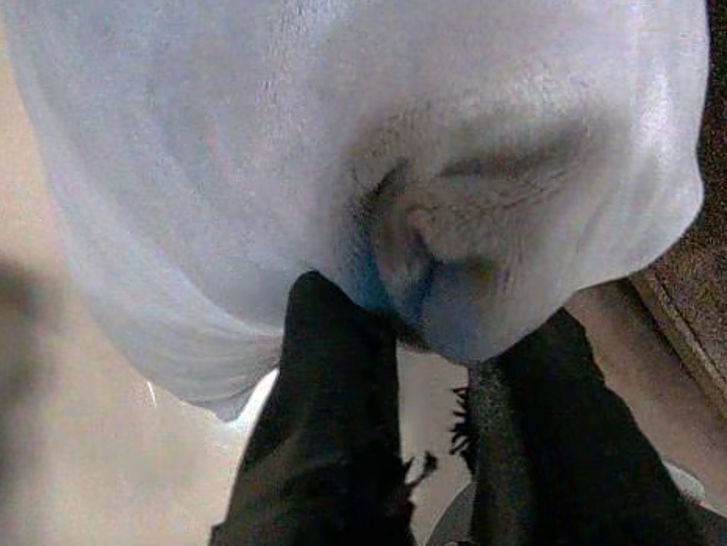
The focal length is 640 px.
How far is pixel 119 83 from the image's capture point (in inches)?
3.66

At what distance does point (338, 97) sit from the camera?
6.5 centimetres

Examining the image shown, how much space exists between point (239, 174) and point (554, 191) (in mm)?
38

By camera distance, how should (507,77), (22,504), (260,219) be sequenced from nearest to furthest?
(507,77) < (260,219) < (22,504)

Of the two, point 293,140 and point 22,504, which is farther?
point 22,504

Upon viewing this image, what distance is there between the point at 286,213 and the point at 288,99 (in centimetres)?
1.4

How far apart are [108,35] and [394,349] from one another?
62 millimetres

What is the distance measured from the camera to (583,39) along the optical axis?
63 mm

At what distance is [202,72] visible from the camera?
7.7 centimetres

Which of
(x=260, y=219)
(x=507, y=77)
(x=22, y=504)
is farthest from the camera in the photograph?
(x=22, y=504)

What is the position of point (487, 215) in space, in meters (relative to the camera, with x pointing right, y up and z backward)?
(0.012, 0.006, -0.062)

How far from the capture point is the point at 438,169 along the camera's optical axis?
63mm

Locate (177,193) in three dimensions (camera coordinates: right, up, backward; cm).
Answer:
(-2.8, 1.2, -9.5)

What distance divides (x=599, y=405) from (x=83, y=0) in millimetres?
90

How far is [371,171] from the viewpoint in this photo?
65 mm

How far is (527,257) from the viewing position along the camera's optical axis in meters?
0.062

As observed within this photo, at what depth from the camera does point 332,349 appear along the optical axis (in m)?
0.068

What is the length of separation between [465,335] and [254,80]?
0.121ft

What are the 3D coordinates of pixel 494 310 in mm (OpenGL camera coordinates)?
(13, -4, -63)

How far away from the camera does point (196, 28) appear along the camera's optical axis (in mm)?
76

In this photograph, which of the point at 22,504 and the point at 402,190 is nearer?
the point at 402,190

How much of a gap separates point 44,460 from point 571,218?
0.469m

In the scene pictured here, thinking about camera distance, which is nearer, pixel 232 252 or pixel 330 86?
pixel 330 86
